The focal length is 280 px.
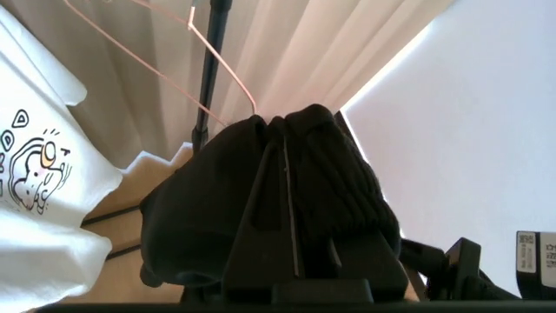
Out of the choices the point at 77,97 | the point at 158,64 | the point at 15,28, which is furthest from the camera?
the point at 158,64

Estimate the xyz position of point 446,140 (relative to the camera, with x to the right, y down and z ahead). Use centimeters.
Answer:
(66.0, -5.9, 108.7)

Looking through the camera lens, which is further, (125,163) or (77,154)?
(125,163)

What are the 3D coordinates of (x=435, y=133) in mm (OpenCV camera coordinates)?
(635, -89, 1121)

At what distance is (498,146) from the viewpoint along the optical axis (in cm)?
93.1

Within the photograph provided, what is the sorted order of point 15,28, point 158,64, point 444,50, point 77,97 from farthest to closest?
point 444,50, point 158,64, point 77,97, point 15,28

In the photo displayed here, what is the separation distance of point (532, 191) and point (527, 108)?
26.4 centimetres

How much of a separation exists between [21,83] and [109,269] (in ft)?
3.010

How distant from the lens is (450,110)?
105.4cm

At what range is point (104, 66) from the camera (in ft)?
2.257

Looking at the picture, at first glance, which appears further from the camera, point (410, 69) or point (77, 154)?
point (410, 69)

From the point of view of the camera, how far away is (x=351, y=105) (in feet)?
5.006

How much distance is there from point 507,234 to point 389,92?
70.8 centimetres

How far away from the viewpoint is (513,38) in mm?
835

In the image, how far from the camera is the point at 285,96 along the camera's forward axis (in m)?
1.179

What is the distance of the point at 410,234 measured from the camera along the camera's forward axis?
52.11 inches

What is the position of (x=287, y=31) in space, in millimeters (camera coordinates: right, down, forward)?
(31, -342, 778)

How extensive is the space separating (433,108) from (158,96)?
1.022 metres

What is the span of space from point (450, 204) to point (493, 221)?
154mm

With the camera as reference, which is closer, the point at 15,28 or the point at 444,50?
the point at 15,28

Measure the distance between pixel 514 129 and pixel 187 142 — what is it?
123.6 centimetres

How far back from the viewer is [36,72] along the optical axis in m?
0.441

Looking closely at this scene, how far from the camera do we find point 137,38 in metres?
0.651
